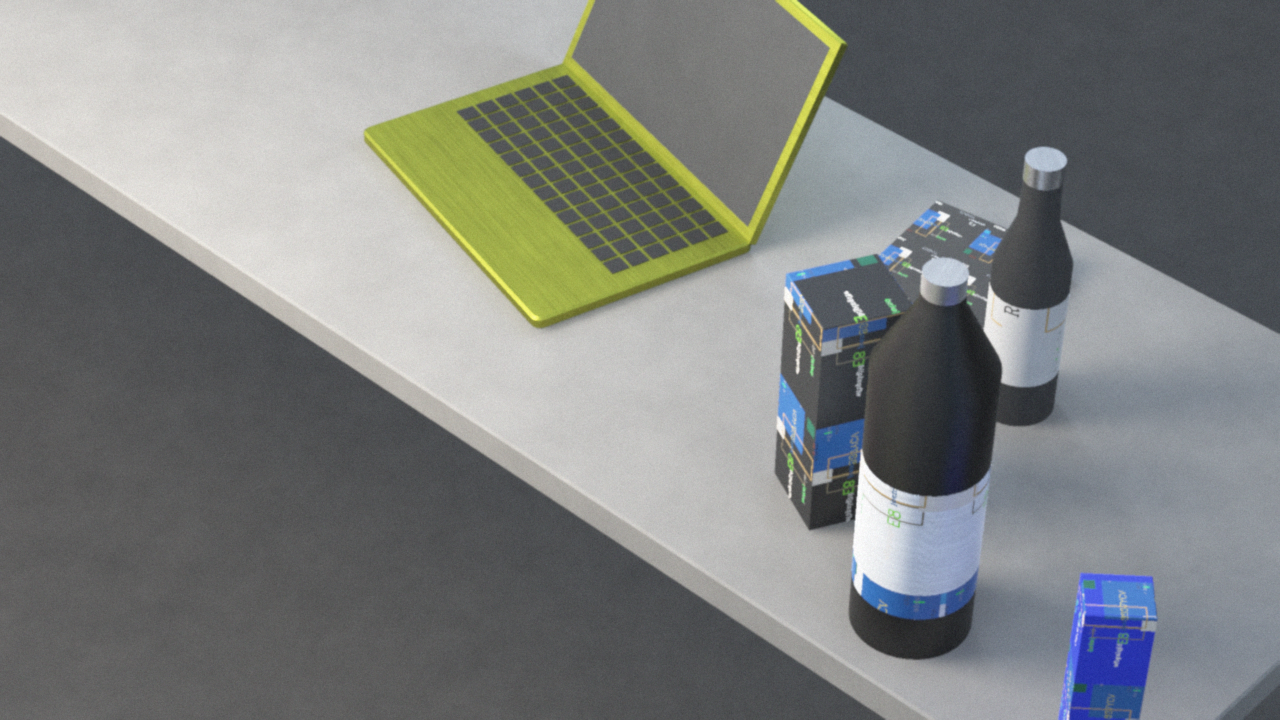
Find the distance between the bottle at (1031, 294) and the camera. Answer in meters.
2.15
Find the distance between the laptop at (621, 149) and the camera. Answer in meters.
2.48
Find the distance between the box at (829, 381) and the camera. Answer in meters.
2.05
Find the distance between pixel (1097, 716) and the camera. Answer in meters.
1.90
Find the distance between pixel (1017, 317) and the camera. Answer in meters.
2.17
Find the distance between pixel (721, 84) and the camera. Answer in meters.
2.42
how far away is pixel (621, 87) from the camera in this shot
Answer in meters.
2.52
